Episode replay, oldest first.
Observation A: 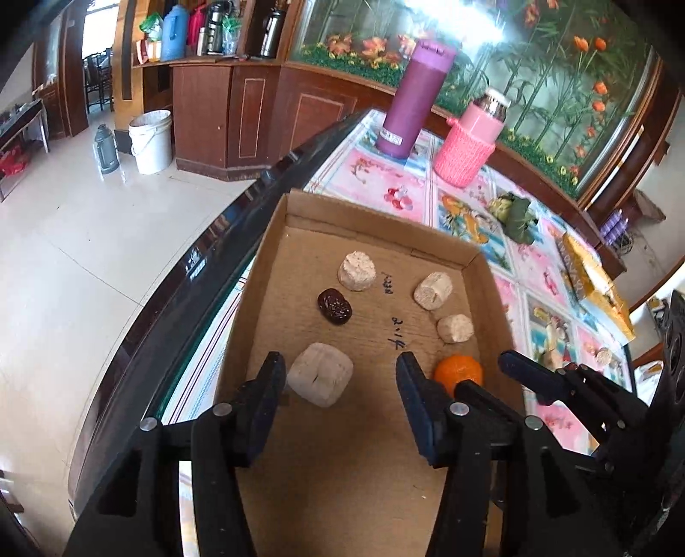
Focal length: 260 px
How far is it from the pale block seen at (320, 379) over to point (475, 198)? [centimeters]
The vector from the pale block seen at (320, 379) to point (475, 198) has a length of 42.7 centimeters.

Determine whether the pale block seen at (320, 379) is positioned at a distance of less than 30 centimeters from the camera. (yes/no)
yes

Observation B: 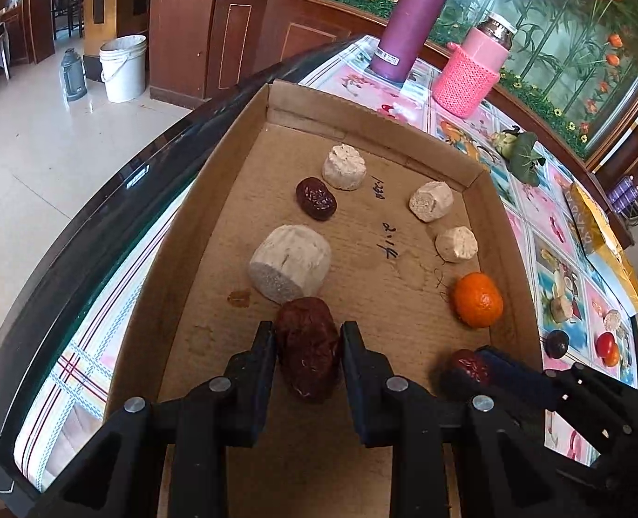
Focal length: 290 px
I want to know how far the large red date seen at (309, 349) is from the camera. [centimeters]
The large red date seen at (309, 349) lies at roughly 10.6 centimeters from the camera.

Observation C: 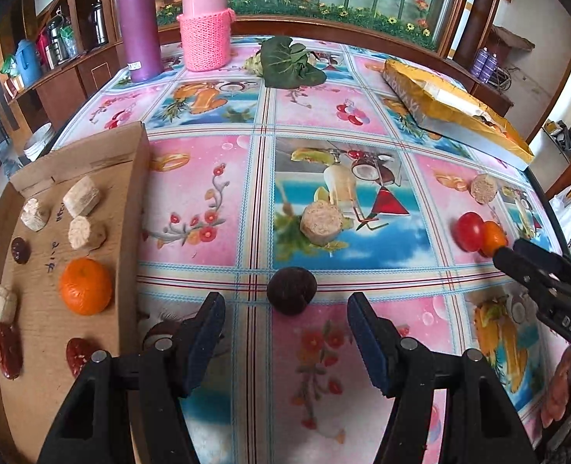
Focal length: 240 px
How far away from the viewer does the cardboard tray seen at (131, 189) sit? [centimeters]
Relative to the camera, the cardboard tray seen at (131, 189) sits at a depth of 12.8 centimeters.

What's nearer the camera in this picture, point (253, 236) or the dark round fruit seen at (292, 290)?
For point (253, 236) versus the dark round fruit seen at (292, 290), closer to the camera is the dark round fruit seen at (292, 290).

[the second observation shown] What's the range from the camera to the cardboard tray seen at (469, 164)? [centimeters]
The cardboard tray seen at (469, 164) sits 22.2 centimeters from the camera.

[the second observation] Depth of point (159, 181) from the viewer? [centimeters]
The camera sees point (159, 181) at a depth of 15.8 centimeters.

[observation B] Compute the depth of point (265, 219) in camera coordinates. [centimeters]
The scene depth at point (265, 219) is 16.4 centimeters.

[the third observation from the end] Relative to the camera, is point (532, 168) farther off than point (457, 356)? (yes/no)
yes

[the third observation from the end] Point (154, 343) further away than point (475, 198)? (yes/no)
no

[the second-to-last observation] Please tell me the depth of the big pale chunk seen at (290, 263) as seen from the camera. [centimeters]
The depth of the big pale chunk seen at (290, 263) is 11.8 centimeters.

